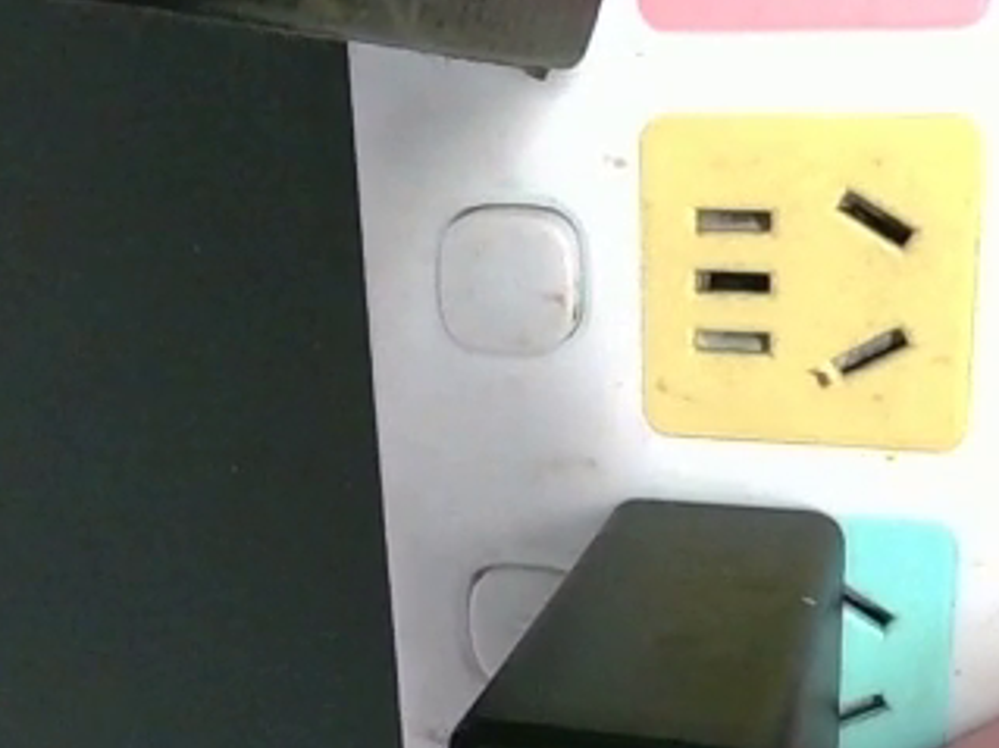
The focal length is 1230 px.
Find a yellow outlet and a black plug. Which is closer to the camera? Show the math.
Yellow outlet: pixel (806, 242), depth ≈ 12.1 cm
Black plug: pixel (640, 743), depth ≈ 8.9 cm
Comparison: 8.9 < 12.1
Closer to the camera: black plug
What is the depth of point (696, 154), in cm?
12.1
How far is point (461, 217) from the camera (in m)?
0.128
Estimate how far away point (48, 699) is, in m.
0.205
